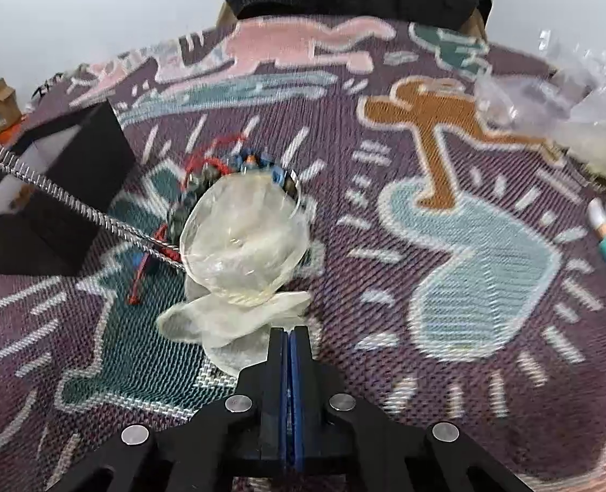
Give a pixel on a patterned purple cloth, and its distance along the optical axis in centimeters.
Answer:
(468, 367), 12.1 centimeters

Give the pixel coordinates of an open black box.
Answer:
(48,195)

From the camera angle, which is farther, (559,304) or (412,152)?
(412,152)

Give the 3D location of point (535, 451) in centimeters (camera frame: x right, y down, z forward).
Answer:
(9.5, 8.1, 8.8)

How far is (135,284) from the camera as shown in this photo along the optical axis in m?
0.159

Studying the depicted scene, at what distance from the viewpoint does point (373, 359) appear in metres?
0.128

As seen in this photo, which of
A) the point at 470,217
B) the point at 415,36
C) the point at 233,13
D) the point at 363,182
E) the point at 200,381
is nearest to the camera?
the point at 200,381

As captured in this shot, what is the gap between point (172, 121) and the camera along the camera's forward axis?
272 millimetres

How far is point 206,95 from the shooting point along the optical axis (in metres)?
0.298

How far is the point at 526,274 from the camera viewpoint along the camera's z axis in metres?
0.145

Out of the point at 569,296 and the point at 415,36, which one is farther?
the point at 415,36

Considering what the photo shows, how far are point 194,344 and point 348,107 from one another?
0.701ft

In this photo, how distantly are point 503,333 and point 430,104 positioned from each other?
20.3 cm

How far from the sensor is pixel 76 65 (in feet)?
4.687

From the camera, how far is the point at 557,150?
8.25 inches

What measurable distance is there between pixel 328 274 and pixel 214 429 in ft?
0.329

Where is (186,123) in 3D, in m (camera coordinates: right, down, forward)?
(-0.101, -0.109, 0.265)

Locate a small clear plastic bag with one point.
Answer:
[242,238]

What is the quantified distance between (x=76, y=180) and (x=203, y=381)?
0.473ft

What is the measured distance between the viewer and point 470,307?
0.138 metres
